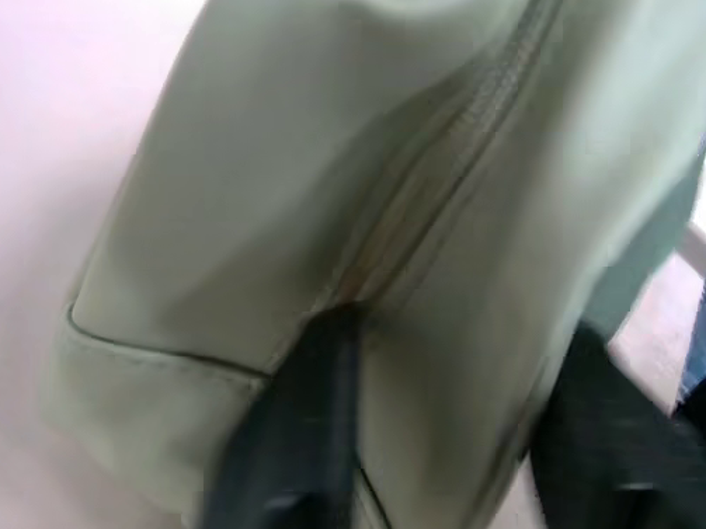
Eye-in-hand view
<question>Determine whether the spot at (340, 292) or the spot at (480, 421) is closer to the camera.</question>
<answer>the spot at (480, 421)</answer>
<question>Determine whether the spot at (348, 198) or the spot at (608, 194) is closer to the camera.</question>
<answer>the spot at (608, 194)</answer>
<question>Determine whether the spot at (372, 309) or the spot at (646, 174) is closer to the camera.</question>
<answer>the spot at (646, 174)</answer>
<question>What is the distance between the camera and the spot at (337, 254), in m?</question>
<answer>0.098 m</answer>
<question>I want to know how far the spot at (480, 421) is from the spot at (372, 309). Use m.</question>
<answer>0.028 m</answer>
